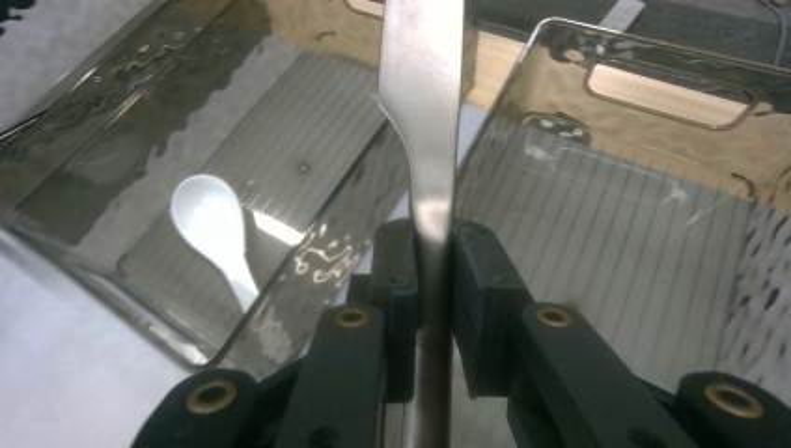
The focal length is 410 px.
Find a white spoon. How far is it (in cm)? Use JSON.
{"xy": [208, 217], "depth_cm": 26.4}
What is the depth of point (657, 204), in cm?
25.0
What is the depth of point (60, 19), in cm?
35.3
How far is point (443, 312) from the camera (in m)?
0.092
